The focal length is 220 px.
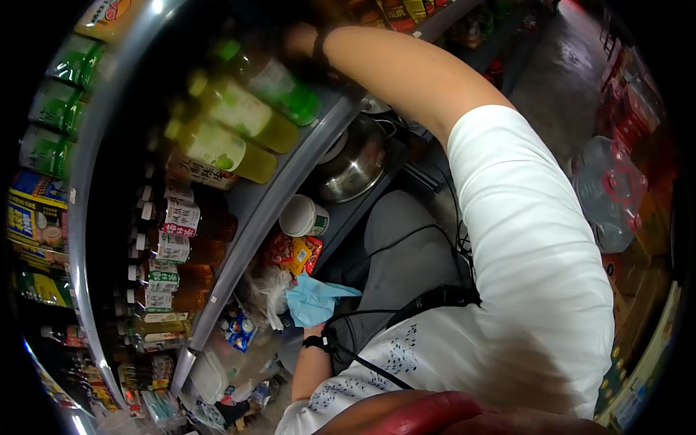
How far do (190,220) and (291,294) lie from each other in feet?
1.251

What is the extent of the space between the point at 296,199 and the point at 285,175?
0.254 meters

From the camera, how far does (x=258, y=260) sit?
0.740 meters

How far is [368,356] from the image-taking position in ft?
1.063

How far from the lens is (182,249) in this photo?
12.97 inches

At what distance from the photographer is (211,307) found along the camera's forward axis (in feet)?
1.495

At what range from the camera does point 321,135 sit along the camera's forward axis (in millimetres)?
365

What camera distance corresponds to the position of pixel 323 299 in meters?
0.644

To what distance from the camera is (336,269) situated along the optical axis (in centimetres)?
104.0

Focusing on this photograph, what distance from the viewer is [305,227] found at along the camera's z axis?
25.02 inches

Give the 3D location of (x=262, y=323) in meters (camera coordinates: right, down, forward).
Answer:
(-0.308, 0.330, 0.701)

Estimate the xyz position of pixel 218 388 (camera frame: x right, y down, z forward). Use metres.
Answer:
(-0.462, 0.559, 0.539)

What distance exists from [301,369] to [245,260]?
0.352m

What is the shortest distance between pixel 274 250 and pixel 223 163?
1.639 feet

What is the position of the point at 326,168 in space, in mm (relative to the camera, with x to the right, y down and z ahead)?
(-73, -200, 694)

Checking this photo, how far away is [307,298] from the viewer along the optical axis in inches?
24.69

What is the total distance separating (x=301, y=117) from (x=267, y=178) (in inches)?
5.06
